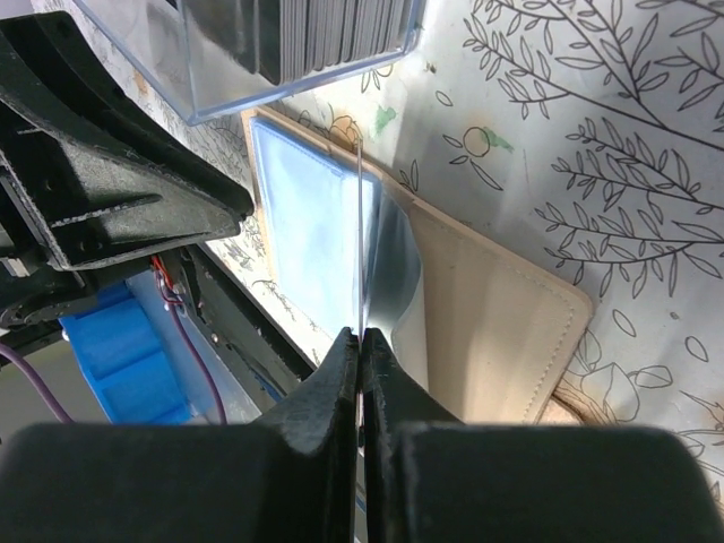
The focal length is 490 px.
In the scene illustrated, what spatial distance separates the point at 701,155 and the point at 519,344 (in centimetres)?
7.2

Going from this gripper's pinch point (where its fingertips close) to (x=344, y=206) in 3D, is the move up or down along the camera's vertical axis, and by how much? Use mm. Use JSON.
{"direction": "up", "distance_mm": 43}

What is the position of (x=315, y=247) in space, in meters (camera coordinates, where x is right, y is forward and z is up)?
(-0.020, 0.208, 0.010)

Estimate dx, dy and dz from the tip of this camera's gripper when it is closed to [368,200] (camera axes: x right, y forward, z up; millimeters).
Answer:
(2, 15, 44)

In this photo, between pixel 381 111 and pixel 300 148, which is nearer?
pixel 381 111

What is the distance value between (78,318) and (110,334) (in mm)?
64

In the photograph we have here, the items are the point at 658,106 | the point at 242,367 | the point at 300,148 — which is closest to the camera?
the point at 658,106

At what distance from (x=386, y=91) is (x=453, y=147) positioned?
29 millimetres

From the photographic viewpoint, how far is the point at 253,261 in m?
0.297

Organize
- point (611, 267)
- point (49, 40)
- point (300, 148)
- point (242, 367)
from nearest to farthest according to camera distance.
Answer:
point (611, 267) → point (300, 148) → point (49, 40) → point (242, 367)

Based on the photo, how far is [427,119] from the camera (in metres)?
0.137

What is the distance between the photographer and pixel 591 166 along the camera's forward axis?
105 millimetres

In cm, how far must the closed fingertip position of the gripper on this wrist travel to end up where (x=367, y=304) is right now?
3.1

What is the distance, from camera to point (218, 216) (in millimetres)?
217

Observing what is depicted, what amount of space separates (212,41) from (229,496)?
9.7 centimetres

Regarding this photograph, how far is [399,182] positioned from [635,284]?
0.250 ft

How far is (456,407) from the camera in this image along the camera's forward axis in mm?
180

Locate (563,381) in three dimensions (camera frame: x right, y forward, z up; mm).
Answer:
(57, 138, -31)

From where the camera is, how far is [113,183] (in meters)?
0.214

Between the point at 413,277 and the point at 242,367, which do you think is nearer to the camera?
the point at 413,277

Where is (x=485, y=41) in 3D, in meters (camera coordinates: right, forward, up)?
(0.029, 0.113, 0.053)

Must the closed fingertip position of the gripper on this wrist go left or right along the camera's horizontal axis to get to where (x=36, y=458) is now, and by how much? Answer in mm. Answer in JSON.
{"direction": "left", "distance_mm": 22}

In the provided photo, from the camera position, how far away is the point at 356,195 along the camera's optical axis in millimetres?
168

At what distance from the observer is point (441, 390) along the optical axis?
0.184 meters

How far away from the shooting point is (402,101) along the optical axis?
0.466 ft

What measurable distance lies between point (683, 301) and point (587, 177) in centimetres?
3.3

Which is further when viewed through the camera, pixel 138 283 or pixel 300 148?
pixel 138 283
